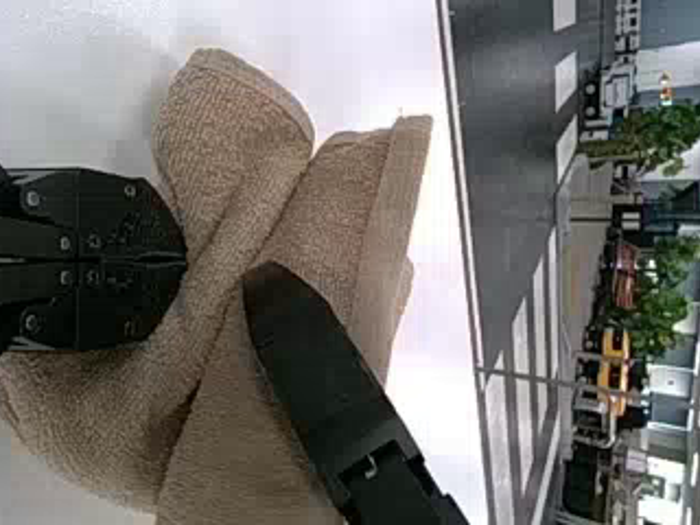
**Question:** Give me the range from the camera to point [475, 138]. I need it in feet.
**Answer:** approximately 10.0 ft

**Question:** How far is point [585, 143] from where the picture was taken (feet)?
**Answer:** approximately 22.1 ft

**Question:** Distance of point [517, 261] relative to point [528, 272] (feet)?
**Answer:** approximately 1.4 ft

**Question:** What is the direct line distance between point [515, 254] and point [585, 143] (feet)?
**Answer:** approximately 12.2 ft

**Question:** Camera-to-point [471, 40] range (feet)?
**Answer:** approximately 9.5 ft

